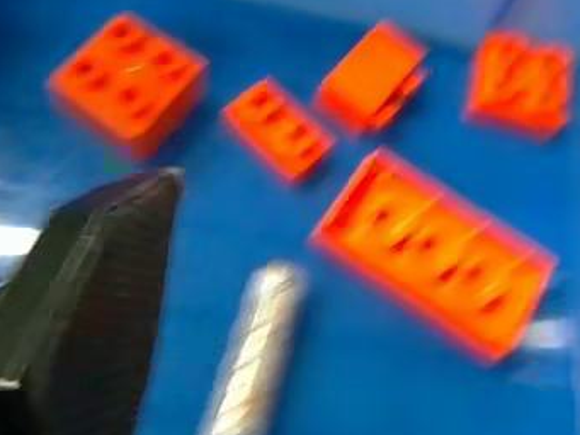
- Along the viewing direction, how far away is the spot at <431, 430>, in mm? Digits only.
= 184
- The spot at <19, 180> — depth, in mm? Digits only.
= 192
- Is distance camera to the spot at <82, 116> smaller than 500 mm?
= yes
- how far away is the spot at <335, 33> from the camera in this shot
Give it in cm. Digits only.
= 22.8
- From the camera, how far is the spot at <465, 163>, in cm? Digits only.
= 21.9
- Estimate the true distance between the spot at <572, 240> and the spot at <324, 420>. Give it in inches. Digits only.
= 3.9
